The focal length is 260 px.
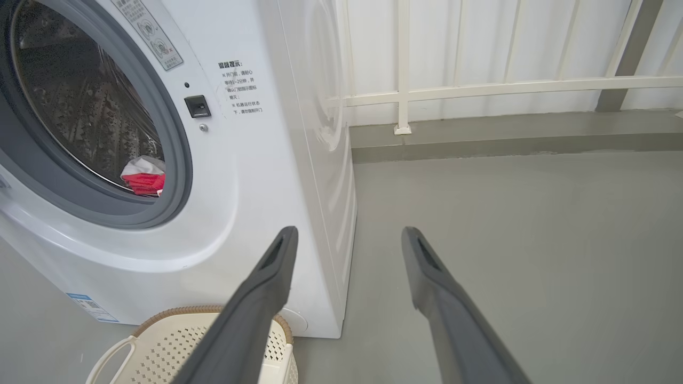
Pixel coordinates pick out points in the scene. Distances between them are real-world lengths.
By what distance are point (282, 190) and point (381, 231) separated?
1.587ft

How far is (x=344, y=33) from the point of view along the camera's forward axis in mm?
904

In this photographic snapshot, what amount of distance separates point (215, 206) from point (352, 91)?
83.1 centimetres

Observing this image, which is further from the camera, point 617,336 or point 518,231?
point 518,231

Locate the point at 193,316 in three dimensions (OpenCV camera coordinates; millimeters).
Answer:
(-249, 211, 438)

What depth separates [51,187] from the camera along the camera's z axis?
0.36 m

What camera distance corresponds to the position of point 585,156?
878 millimetres

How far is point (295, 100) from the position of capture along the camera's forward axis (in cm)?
26.6

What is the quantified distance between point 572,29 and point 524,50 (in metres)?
0.15

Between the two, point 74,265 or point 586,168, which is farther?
point 586,168

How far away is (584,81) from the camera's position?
2.971 feet

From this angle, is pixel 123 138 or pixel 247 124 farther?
pixel 123 138

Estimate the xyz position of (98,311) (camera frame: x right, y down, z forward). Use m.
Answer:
(-0.514, 0.252, 0.534)

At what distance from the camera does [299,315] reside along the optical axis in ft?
1.42

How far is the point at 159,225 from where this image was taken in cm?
37.7

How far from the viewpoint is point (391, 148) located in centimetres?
100.6

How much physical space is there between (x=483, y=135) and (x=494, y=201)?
1.105ft

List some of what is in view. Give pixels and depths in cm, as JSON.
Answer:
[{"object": "white railing", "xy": [480, 89], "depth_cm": 96.4}]
